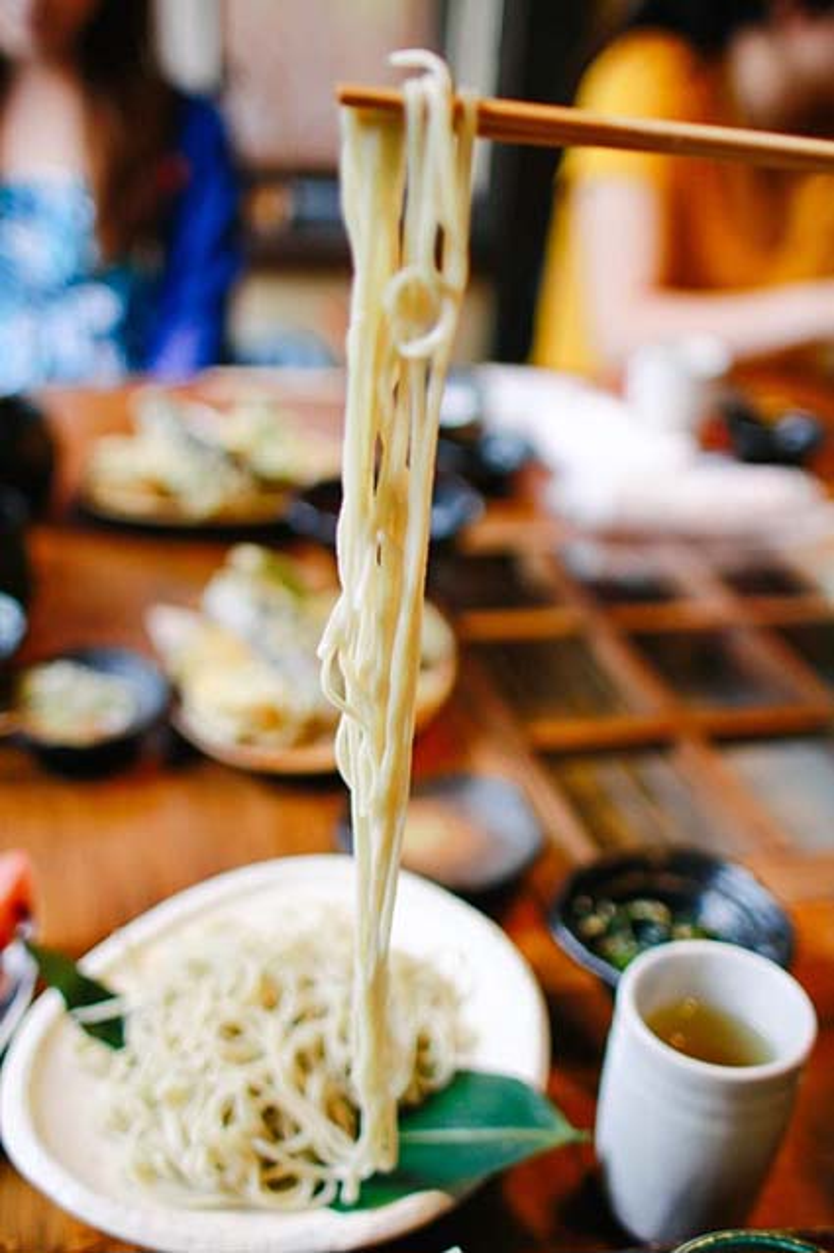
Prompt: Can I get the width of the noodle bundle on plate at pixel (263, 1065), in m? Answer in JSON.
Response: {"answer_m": 0.131}

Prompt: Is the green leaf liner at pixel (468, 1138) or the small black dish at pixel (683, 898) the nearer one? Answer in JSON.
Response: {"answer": "green leaf liner"}

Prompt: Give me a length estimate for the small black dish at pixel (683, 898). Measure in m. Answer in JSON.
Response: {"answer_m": 0.097}

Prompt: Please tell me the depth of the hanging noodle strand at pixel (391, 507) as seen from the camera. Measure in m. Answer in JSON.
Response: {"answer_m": 0.509}

